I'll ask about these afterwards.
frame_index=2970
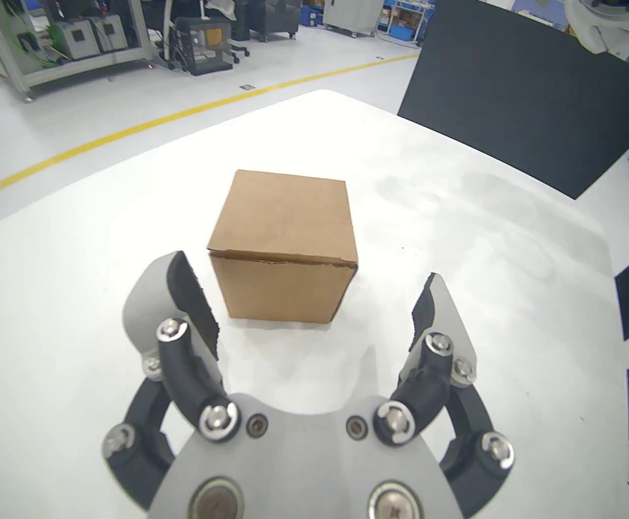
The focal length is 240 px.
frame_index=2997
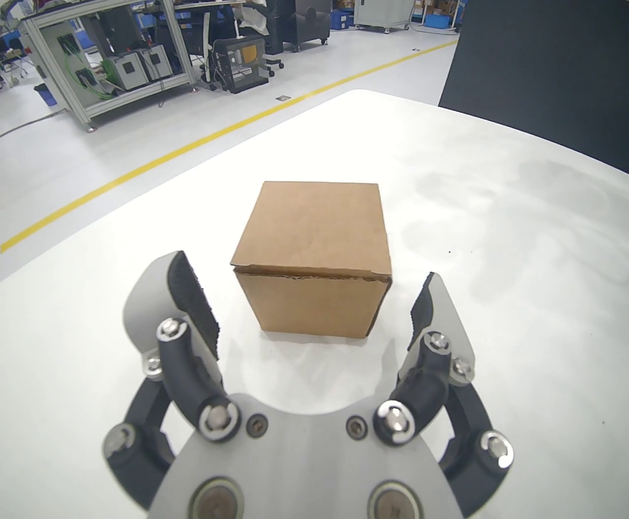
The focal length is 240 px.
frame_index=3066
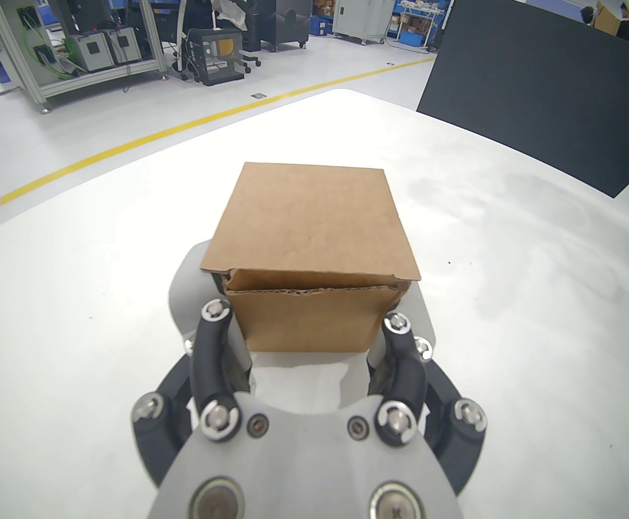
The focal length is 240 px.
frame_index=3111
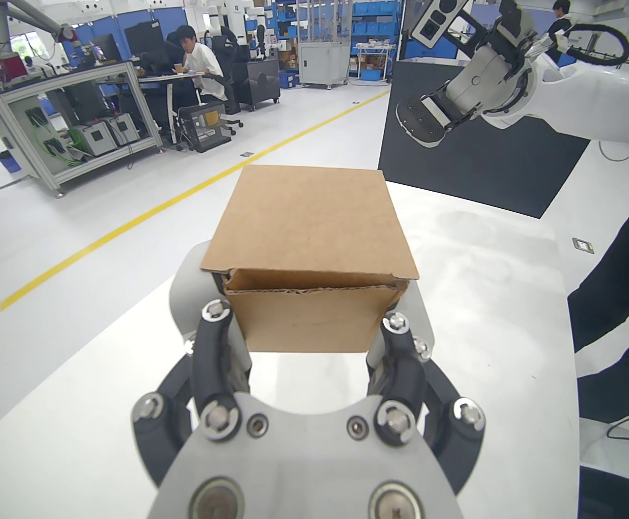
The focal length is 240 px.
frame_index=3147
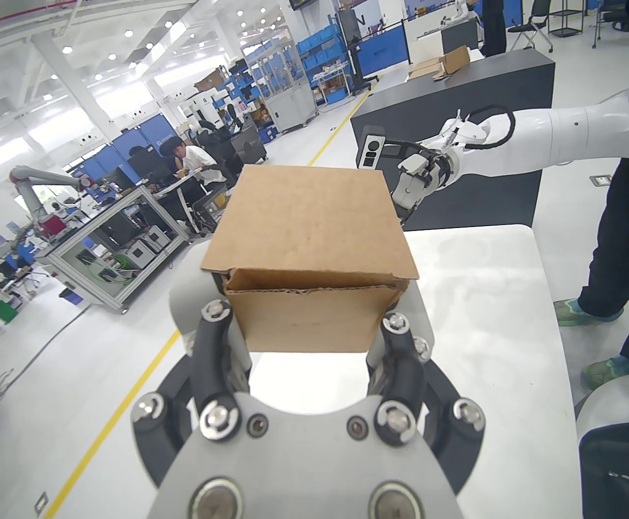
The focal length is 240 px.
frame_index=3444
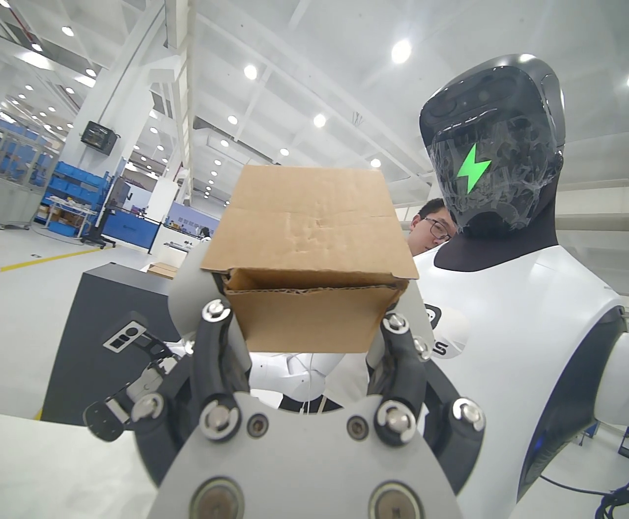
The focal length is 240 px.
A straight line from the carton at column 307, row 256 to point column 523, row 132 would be thirty-three centimetres long.
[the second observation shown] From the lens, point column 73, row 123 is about two hundred twenty-two centimetres away.
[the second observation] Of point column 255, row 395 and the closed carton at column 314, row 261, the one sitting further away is point column 255, row 395.
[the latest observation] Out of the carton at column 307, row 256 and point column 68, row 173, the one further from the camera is point column 68, row 173.
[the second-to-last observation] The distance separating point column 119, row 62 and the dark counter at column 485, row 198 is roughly seven hundred ninety-four centimetres.
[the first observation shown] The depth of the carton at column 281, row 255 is thirteen centimetres.
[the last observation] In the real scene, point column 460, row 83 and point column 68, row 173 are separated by seven hundred thirty-four centimetres, point to point.
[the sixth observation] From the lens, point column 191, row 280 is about nine centimetres away.
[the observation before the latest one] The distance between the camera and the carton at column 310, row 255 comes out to nine centimetres.
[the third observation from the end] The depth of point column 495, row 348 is thirty centimetres.
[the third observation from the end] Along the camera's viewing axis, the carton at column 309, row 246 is ten centimetres out.
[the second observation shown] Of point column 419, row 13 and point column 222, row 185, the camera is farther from point column 419, row 13.
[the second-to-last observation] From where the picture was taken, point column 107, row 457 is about one hundred thirty-two centimetres away.
